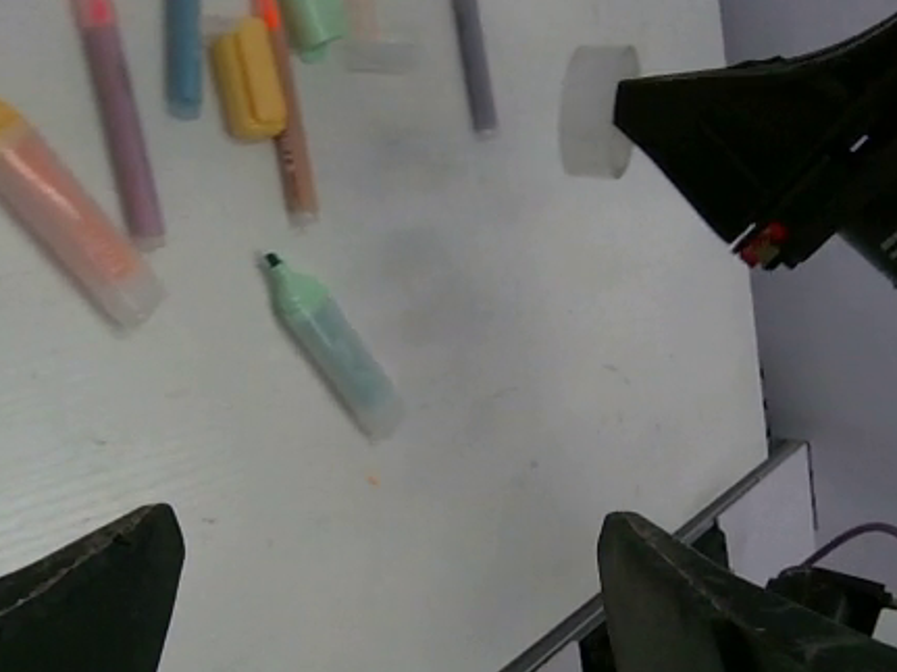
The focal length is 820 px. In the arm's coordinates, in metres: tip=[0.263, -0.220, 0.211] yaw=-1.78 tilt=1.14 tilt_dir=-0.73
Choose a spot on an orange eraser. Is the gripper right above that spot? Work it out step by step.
Orange eraser: pixel (250, 80)
Where the gripper would land: (3, 491)
Offset right in the picture ≈ 0.084 m
Offset up in the picture ≈ 0.164 m
Picture right, in the arm's axes = (cos(yaw), sin(yaw)) = (cos(-1.78), sin(-1.78)) = (-0.208, -0.978)
Picture up, in the arm's axes = (-sin(yaw), cos(yaw)) = (0.978, -0.208)
Move = offset right × picture right + offset up × picture up = 0.084 × (-0.208, -0.978) + 0.164 × (0.978, -0.208) = (0.143, -0.116) m
Goal = tip + move = (0.263, -0.220) + (0.143, -0.116) = (0.406, -0.336) m
Distance to move = √(0.143² + (-0.116)²) = 0.184 m
Lined up (within 0.02 m)? 0.184 ≥ 0.02, so no
